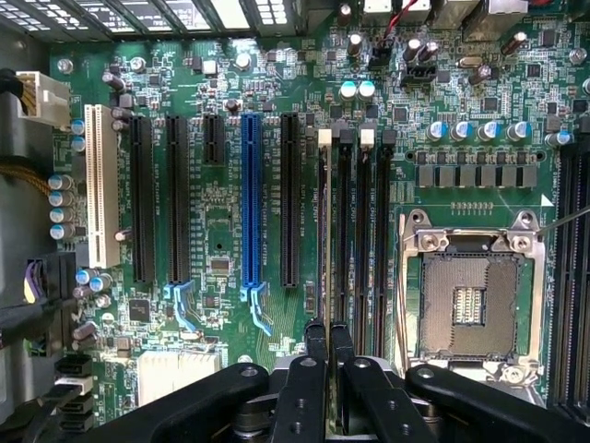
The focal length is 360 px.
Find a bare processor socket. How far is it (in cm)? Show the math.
Position in the image: (469, 305)
Edge pixels: (398, 293), (542, 299)
Span in the image = √((542 - 398)² + (299 - 293)²) = 144 px
True span ≈ 7.6 cm
Distance from the camera = focal length × true span / span in the image = 360 × 7.6 / 144 = 19.0 cm
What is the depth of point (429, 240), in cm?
18.8
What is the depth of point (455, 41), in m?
0.185
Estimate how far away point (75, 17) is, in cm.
17.4
